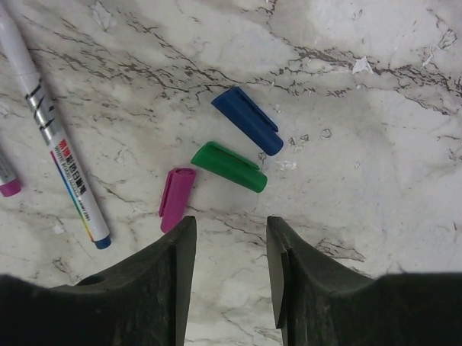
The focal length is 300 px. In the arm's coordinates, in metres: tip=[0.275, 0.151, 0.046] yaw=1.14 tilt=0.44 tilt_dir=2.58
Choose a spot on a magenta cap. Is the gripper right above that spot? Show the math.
Magenta cap: pixel (180, 179)
Where the gripper would land: (229, 193)
Error right in the picture ≈ -0.026 m
Error up in the picture ≈ 0.014 m
Picture right, in the arm's axes = (cos(yaw), sin(yaw)) = (cos(1.14), sin(1.14)) = (0.418, 0.909)
Picture up, in the arm's axes = (-sin(yaw), cos(yaw)) = (-0.909, 0.418)
Move = error right · picture right + error up · picture up = -0.026 · (0.418, 0.909) + 0.014 · (-0.909, 0.418) = (-0.024, -0.018) m
Goal = tip + move = (0.275, 0.151) + (-0.024, -0.018) = (0.251, 0.133) m
Length of the move = √((-0.024)² + (-0.018)²) = 0.030 m
Lined up (within 0.02 m)? 0.030 ≥ 0.02, so no
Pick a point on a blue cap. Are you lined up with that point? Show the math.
Blue cap: pixel (234, 104)
Where the gripper would land: (229, 193)
Error right in the picture ≈ 0.003 m
Error up in the picture ≈ 0.054 m
Picture right, in the arm's axes = (cos(yaw), sin(yaw)) = (cos(1.14), sin(1.14)) = (0.418, 0.909)
Picture up, in the arm's axes = (-sin(yaw), cos(yaw)) = (-0.909, 0.418)
Move = error right · picture right + error up · picture up = 0.003 · (0.418, 0.909) + 0.054 · (-0.909, 0.418) = (-0.048, 0.025) m
Goal = tip + move = (0.275, 0.151) + (-0.048, 0.025) = (0.227, 0.176) m
Length of the move = √((-0.048)² + 0.025²) = 0.054 m
Lined up (within 0.02 m)? 0.054 ≥ 0.02, so no
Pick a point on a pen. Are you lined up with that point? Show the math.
Pen: pixel (40, 102)
Where the gripper would land: (229, 193)
Error right in the picture ≈ -0.086 m
Error up in the picture ≈ 0.056 m
Picture right, in the arm's axes = (cos(yaw), sin(yaw)) = (cos(1.14), sin(1.14)) = (0.418, 0.909)
Picture up, in the arm's axes = (-sin(yaw), cos(yaw)) = (-0.909, 0.418)
Move = error right · picture right + error up · picture up = -0.086 · (0.418, 0.909) + 0.056 · (-0.909, 0.418) = (-0.087, -0.055) m
Goal = tip + move = (0.275, 0.151) + (-0.087, -0.055) = (0.188, 0.096) m
Length of the move = √((-0.087)² + (-0.055)²) = 0.103 m
Lined up (within 0.02 m)? 0.103 ≥ 0.02, so no
